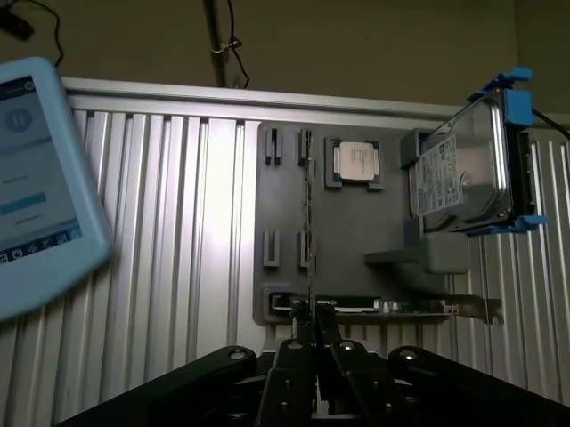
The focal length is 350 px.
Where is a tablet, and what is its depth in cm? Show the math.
Position in the image: (36, 178)
Opposite edges: (55, 69), (55, 296)
Apparent size = 296 - 69 = 227 px
Real size ≈ 21.3 cm
Distance from the camera = focal length × real size / apparent size = 350 × 21.3 / 227 = 32.8 cm
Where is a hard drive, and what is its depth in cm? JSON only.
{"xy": [462, 173], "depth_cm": 29.1}
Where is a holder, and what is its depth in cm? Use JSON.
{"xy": [356, 257], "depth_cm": 37.3}
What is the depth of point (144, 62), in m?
1.25
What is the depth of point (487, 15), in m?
1.45
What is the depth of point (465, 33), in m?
1.42
